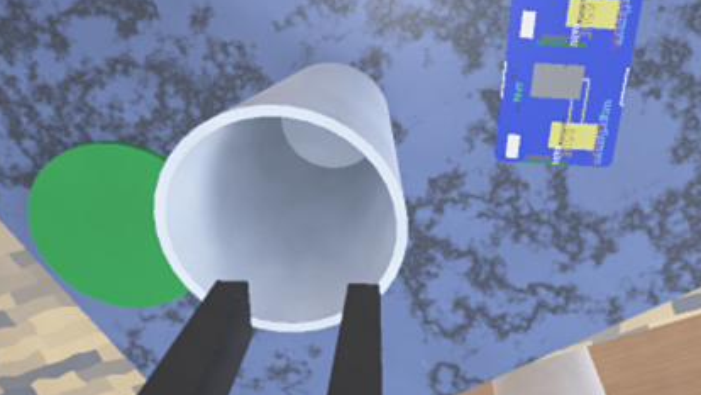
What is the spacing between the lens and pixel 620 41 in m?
0.240

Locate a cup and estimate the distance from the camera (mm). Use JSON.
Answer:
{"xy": [288, 199], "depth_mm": 246}

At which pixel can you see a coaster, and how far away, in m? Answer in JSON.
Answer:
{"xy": [104, 224], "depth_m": 0.301}

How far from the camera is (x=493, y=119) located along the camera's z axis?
26.1cm

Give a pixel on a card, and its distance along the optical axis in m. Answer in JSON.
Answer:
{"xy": [568, 63], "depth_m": 0.246}

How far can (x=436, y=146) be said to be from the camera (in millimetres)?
270

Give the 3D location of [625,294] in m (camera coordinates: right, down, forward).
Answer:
(0.138, 0.049, 0.291)

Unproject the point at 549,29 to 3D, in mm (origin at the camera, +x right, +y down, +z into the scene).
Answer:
(84, -70, 242)

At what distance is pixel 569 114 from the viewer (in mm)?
256

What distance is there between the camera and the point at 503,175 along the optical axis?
0.272 meters

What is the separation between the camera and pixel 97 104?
0.919 feet

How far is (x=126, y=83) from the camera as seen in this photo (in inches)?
10.80

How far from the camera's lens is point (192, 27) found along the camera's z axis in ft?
0.854
